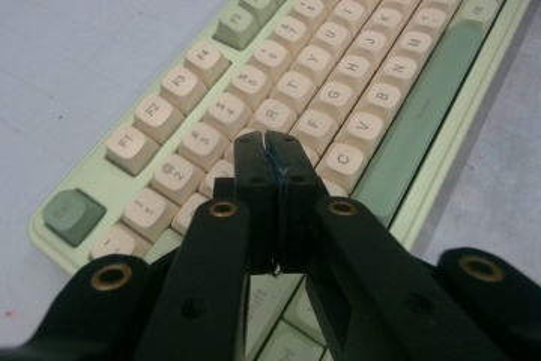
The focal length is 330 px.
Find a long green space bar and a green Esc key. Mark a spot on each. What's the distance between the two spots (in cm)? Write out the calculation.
Long green space bar: at (424, 113), depth ≈ 14.1 cm
Green Esc key: at (72, 215), depth ≈ 13.0 cm
Difference across the image ≈ 15.3 cm
Depth difference = 14.1 − 13.0 = 1.1 cm
Distance = √(difference across the image² + depth difference²) = √(15.3² + 1.1²) = 15.3 cm
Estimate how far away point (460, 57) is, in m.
0.153
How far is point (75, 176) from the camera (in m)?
0.147
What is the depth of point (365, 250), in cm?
6.4
